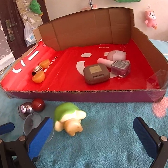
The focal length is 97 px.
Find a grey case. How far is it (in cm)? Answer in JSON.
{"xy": [95, 74], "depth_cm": 17.7}
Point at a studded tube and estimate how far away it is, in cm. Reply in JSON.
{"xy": [38, 70], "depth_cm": 23.8}
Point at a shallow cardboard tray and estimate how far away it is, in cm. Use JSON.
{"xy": [76, 95], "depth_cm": 13.7}
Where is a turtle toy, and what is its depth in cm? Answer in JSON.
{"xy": [68, 119], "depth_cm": 11.5}
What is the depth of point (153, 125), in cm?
11.2
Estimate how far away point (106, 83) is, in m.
0.18
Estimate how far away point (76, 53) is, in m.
0.30
